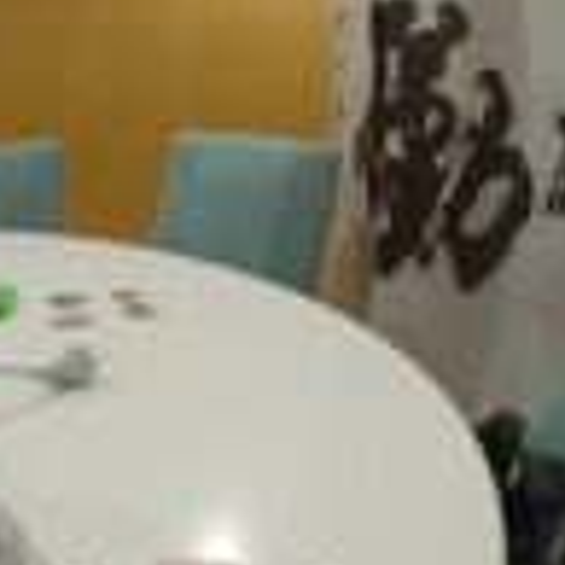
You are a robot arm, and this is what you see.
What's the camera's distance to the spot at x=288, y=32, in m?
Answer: It's 2.269 m away.
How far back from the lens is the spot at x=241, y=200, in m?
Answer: Roughly 1.205 m.
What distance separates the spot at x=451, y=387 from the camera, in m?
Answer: It's 1.461 m away.
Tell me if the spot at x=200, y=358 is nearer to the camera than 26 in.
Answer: Yes.
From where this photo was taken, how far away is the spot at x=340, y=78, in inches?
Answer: The spot at x=340, y=78 sits about 58.0 in away.
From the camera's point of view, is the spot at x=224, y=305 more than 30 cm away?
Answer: Yes.
